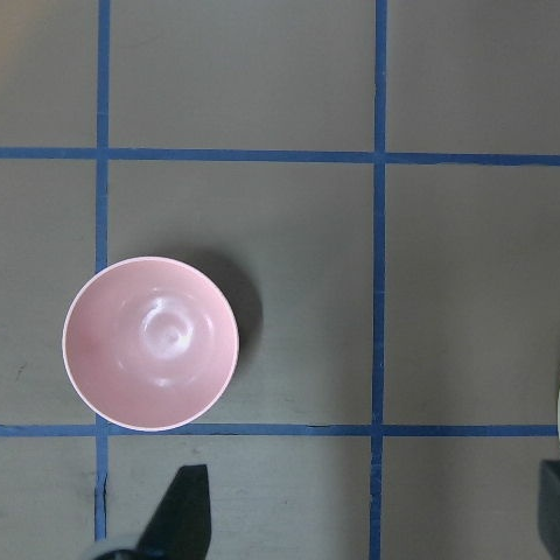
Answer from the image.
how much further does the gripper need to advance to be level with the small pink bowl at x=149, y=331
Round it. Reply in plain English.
The small pink bowl is 30 centimeters ahead.
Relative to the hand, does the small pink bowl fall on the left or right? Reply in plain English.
I'd say left.
